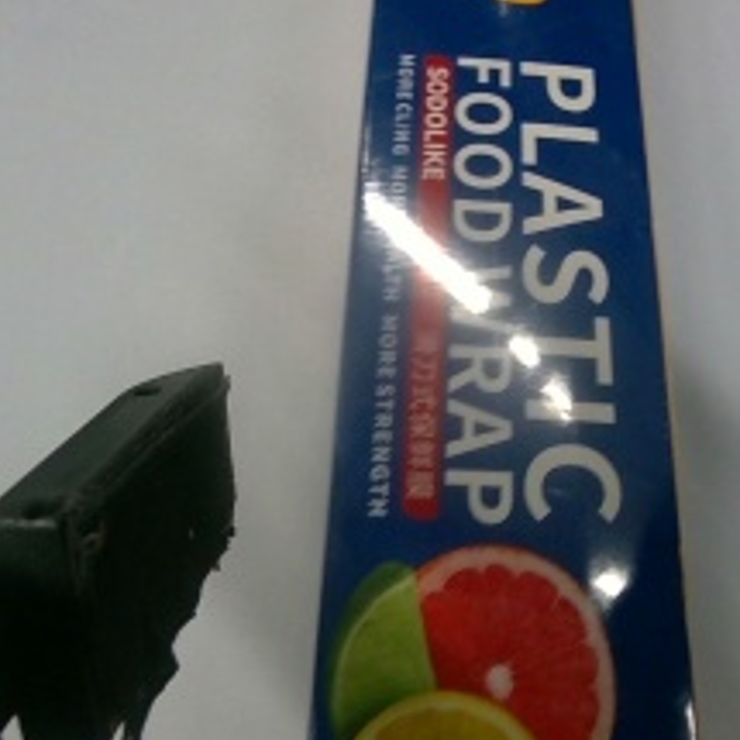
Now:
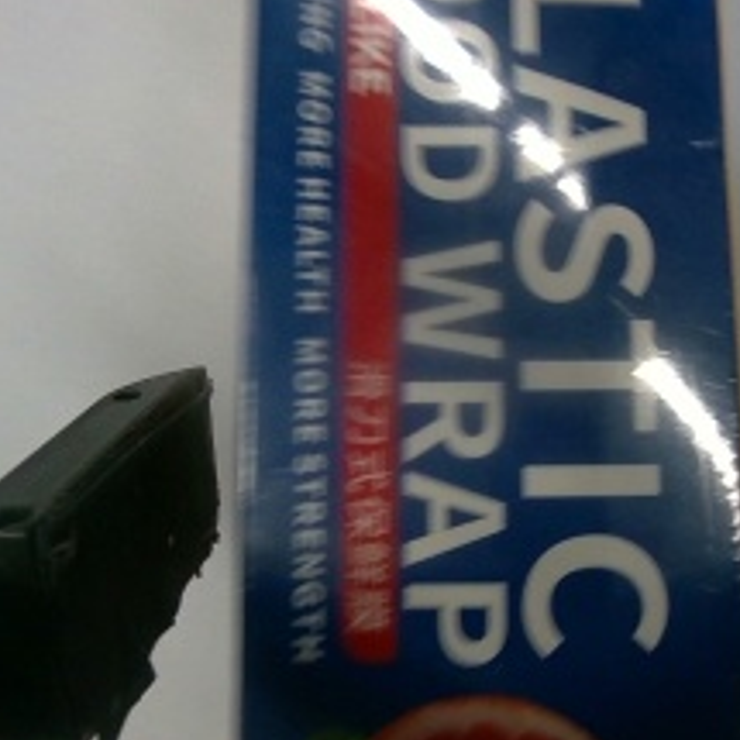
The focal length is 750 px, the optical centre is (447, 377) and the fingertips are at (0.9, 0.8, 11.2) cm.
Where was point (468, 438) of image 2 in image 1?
[490, 380]
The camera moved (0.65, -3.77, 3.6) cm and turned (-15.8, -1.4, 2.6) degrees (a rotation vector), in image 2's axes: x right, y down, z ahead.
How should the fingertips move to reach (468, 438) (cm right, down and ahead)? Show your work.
In image 1: (490, 380)
Lens distortion: small
Without the rotation = (490, 380) rotated by (15.8, 1.4, -2.6) degrees = (506, 165)
Disparity in y = 165 - 438 = -273 px
Pixels from centre = 165 - 377 = -212 px
Depth = (focal length × move down - pixels from centre × move ahead) / disparity = (750 × (-3.77) - (-212) × 3.6) / (-273) = (-2827.5 - (-763.2)) / (-273) = -2064.3 / (-273) = 7.6 cm
Right of the camera = (x - centre x) × depth / focal length = (468 - 447) × 7.6 / 750 = 0.2 cm
Down from the camera = (y - centre y) × depth / focal length = (438 - 377) × 7.6 / 750 = 0.6 cm
Offset = (right, down, depth) - fingertips = (0.2, 0.6, 7.6) - (0.9, 0.8, 11.2) = (-0.7, -0.2, -3.6) cm
Between the fingers? maybe
